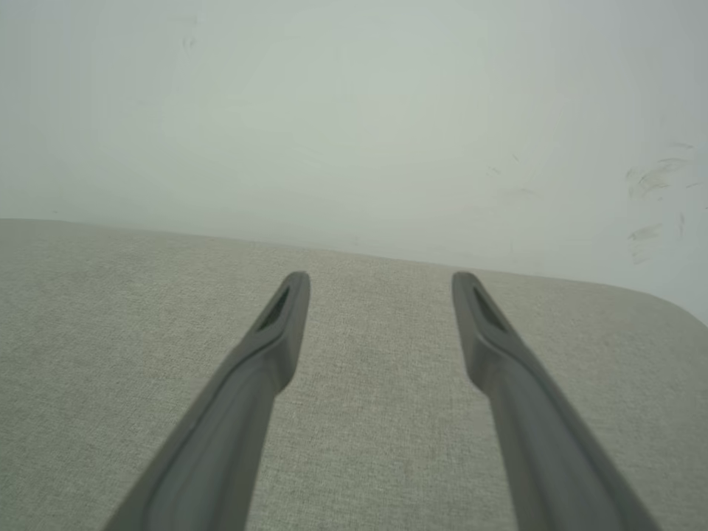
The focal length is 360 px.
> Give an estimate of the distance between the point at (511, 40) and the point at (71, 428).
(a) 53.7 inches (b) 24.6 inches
b
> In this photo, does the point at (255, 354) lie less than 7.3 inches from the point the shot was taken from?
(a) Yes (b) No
a
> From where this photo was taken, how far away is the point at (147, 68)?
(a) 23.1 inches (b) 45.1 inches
a
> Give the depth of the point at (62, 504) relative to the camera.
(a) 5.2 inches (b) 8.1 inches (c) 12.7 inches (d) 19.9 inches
b
